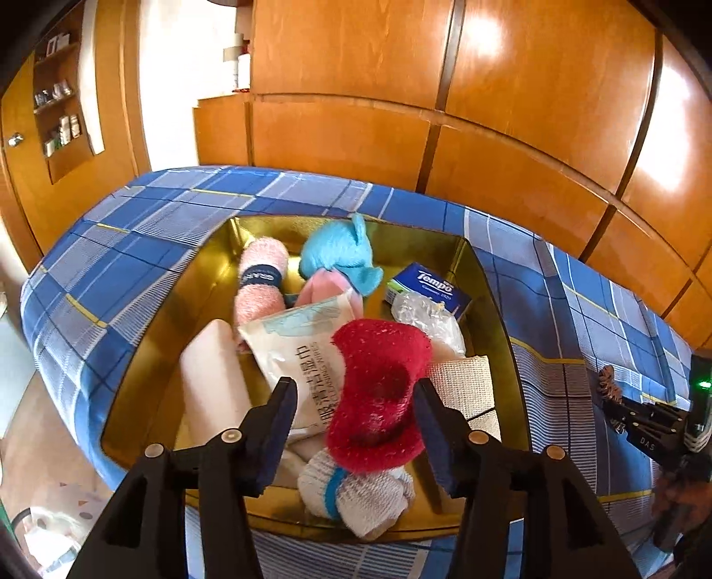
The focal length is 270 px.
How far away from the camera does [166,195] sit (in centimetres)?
41.8

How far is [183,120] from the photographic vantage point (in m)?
0.954

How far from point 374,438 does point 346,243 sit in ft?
0.491

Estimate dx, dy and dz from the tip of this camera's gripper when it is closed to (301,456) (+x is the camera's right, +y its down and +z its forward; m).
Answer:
(-0.030, 0.048, 0.007)

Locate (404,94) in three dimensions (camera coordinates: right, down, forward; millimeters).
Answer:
(84, -363, 347)

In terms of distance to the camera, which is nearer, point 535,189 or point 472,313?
point 472,313

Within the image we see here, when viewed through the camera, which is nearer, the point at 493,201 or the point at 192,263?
the point at 192,263

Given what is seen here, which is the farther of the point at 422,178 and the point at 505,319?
the point at 422,178

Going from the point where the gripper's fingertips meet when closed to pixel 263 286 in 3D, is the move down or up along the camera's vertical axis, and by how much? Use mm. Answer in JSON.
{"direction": "up", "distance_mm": 55}

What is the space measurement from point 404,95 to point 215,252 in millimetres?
389

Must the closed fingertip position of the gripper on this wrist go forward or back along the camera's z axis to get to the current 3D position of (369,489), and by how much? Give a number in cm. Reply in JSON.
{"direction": "back", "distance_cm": 1.9}

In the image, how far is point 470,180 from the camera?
422 mm

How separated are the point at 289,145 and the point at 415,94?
27.2 centimetres

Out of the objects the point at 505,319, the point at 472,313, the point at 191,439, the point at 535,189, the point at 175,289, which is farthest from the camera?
the point at 535,189

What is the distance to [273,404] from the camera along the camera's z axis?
0.299 ft

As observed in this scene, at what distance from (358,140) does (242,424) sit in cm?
50.2

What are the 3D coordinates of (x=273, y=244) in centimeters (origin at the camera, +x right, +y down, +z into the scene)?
(-7.8, -6.4, 25.0)

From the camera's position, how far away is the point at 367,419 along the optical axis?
124 millimetres

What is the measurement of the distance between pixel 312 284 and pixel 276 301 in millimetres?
32

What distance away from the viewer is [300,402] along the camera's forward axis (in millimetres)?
151

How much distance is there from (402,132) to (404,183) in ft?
0.338

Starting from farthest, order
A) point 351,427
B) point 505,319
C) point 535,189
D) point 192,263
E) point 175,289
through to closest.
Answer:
point 535,189 → point 505,319 → point 192,263 → point 175,289 → point 351,427

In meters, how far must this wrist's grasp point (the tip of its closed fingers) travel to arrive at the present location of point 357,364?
0.010

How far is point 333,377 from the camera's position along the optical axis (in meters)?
0.160

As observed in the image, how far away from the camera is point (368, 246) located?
0.738 ft

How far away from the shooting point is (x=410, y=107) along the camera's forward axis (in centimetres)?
36.4

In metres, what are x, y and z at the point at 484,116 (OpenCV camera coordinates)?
(0.215, -0.320, 0.328)
